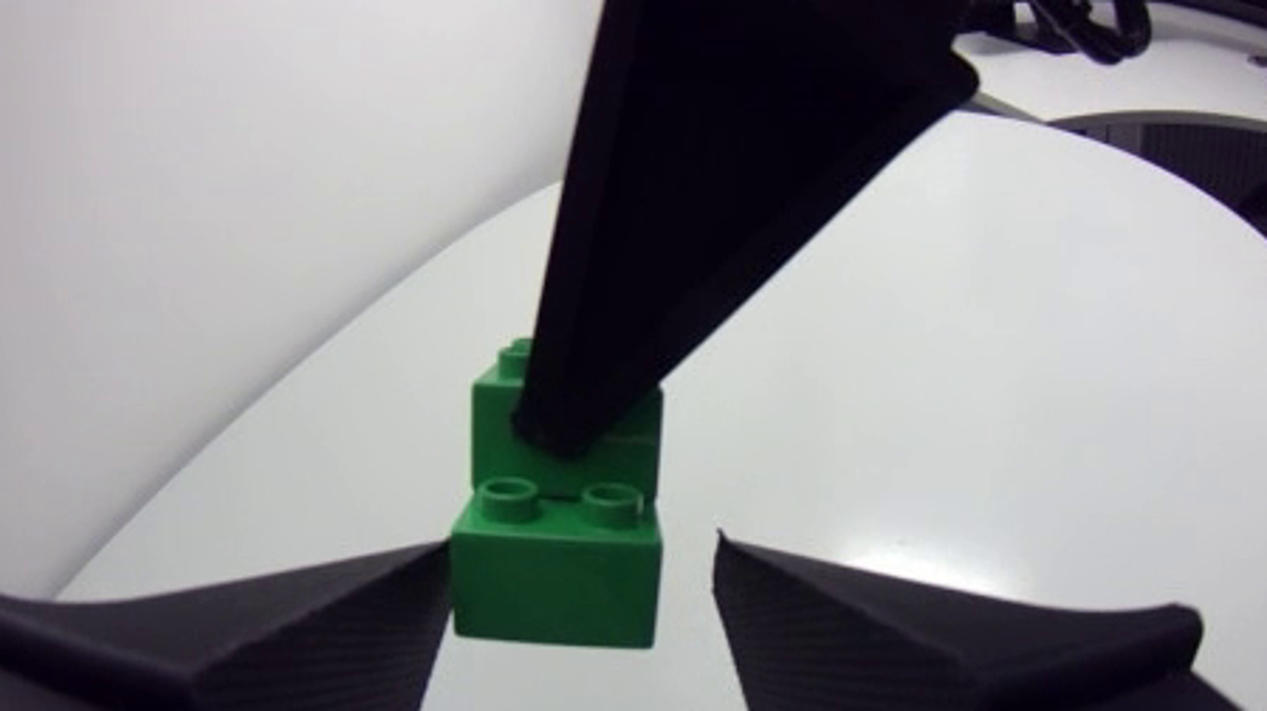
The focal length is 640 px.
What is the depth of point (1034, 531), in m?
0.27
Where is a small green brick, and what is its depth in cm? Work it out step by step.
Pixel: (548, 557)
Opposite edges: (550, 640), (558, 499)
Size in the image = √((558 − 550)² + (640 − 499)²) = 141 px
Real size ≈ 2.3 cm
Depth = focal length × real size / size in the image = 640 × 2.3 / 141 = 10.4 cm
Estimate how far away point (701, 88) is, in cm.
7.2
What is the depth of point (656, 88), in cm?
7.3
